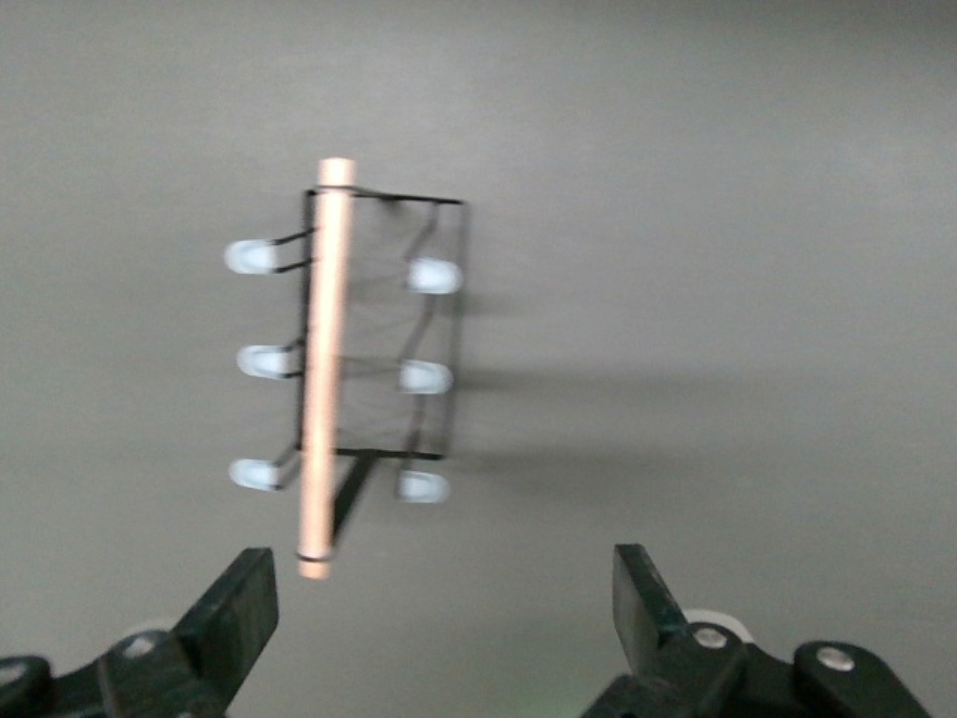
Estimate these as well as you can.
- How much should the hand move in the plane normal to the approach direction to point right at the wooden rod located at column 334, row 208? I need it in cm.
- Left: 6.8cm; up: 13.2cm
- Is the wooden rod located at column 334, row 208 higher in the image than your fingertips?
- Yes
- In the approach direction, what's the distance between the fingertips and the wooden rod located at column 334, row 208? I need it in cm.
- 15.3cm
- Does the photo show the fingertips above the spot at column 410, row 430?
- No
